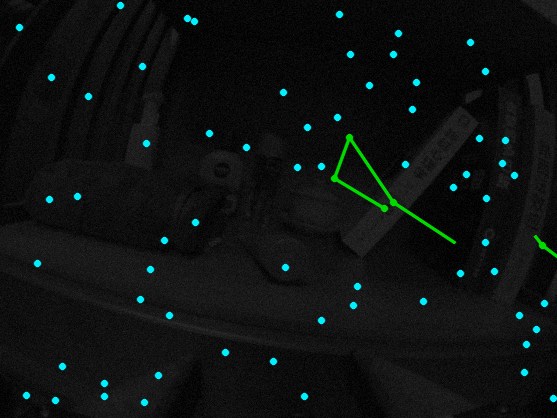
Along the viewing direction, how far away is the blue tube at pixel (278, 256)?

approx. 19 centimeters

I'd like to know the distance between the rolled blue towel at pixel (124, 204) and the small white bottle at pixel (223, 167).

approx. 22 centimeters

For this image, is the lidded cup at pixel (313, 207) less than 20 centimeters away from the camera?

no

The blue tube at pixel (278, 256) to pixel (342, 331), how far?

approx. 7 centimeters

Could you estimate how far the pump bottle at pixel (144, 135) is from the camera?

approx. 38 centimeters

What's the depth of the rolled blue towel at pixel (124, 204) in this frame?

approx. 20 centimeters

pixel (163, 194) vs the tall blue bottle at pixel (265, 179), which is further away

the tall blue bottle at pixel (265, 179)

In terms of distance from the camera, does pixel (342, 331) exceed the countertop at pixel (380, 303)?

no

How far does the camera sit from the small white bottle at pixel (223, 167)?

approx. 41 centimeters

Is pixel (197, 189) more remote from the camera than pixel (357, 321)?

yes

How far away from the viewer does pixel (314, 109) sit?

approx. 47 centimeters

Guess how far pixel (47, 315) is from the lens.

approx. 13 centimeters

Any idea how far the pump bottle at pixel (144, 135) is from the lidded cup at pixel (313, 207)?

approx. 26 centimeters

